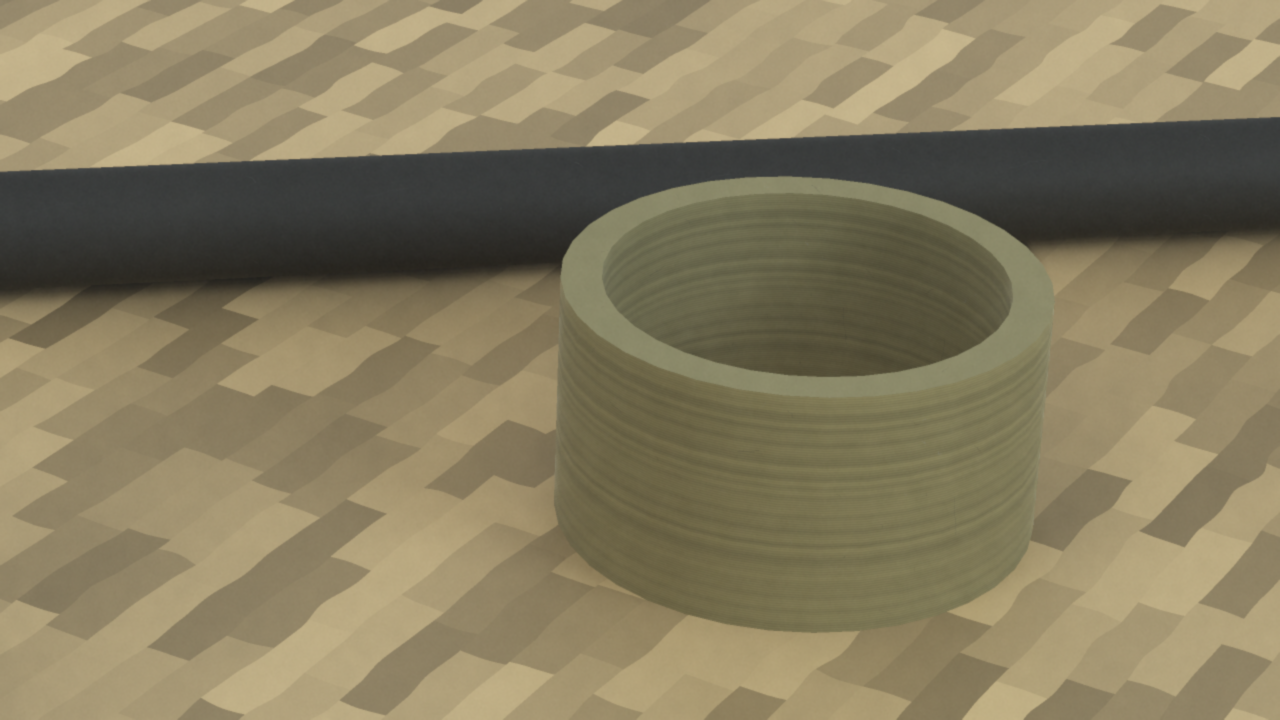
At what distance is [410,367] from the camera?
0.757m

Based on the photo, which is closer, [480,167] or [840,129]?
[480,167]

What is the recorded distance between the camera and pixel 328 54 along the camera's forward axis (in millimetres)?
898

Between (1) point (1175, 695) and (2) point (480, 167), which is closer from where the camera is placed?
(1) point (1175, 695)

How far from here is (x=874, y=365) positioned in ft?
2.418

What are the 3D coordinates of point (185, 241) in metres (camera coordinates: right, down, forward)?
(-0.094, -0.024, 0.771)

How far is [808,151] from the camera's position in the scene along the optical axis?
79.7 centimetres

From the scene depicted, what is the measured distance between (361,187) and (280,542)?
11.0 cm

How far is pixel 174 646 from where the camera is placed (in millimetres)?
660

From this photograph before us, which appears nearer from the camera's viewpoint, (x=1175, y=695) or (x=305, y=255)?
(x=1175, y=695)

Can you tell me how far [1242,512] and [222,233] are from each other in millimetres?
216

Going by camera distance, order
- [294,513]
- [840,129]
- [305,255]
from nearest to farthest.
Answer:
[294,513], [305,255], [840,129]

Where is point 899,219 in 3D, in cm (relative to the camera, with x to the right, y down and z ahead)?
(5.0, -2.7, 72.1)

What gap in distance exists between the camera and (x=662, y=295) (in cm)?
72.3

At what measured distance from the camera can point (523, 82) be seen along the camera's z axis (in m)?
0.887

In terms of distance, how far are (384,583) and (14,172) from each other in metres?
0.146

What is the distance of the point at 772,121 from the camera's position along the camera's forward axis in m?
0.872

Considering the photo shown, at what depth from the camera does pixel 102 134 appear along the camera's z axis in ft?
2.796

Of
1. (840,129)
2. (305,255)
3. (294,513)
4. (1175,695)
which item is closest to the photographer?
(1175,695)

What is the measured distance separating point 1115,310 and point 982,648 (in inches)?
5.60

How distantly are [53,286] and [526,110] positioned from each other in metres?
0.143

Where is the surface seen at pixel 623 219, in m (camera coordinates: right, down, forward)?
(-0.003, -0.027, 0.711)
